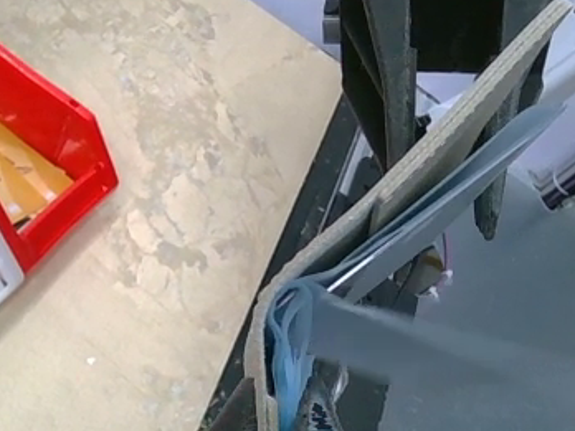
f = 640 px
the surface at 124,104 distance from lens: 645 mm
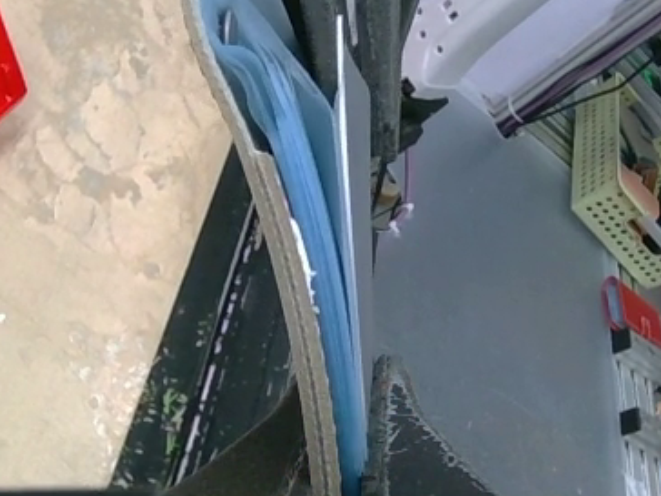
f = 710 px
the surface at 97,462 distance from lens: 440 mm
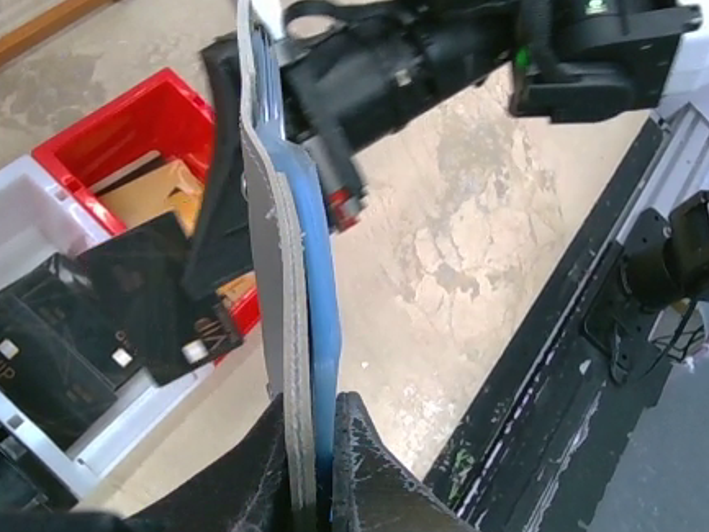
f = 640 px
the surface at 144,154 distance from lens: 517 mm
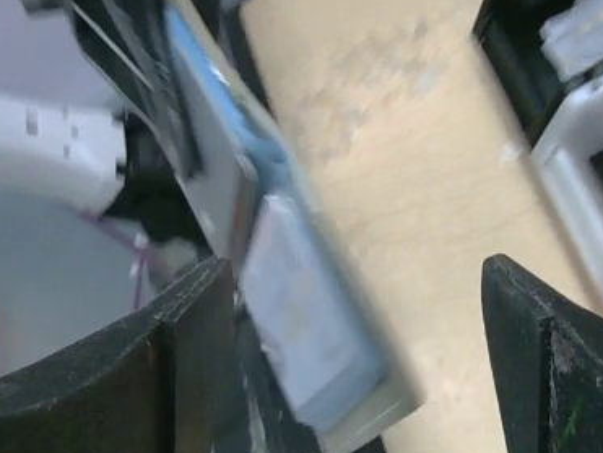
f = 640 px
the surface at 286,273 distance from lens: 193 mm
